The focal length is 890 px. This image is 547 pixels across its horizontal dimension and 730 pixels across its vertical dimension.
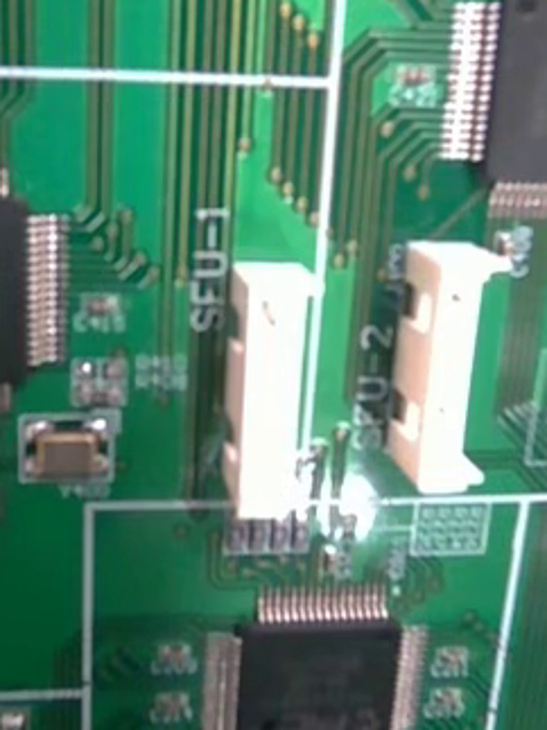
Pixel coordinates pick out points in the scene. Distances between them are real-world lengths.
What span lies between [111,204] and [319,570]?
25 millimetres

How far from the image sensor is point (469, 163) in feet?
0.160

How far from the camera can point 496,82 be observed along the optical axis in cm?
4.7

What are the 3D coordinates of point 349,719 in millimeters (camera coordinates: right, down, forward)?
(5, 22, 57)

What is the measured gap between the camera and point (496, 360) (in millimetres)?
53

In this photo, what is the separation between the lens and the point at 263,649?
55 millimetres

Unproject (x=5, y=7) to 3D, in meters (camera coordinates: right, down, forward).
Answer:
(-0.013, -0.017, 0.041)

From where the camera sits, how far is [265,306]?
4.5 cm

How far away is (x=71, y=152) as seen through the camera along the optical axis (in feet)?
0.144

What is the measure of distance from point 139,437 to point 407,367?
0.050 feet

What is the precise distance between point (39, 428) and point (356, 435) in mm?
18

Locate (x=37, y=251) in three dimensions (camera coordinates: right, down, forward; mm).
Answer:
(-12, -6, 45)

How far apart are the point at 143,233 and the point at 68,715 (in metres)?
0.030

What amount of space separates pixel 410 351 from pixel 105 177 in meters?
0.019

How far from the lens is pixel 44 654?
5.3cm

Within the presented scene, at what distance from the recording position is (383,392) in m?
0.052

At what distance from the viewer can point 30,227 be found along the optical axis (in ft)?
0.146
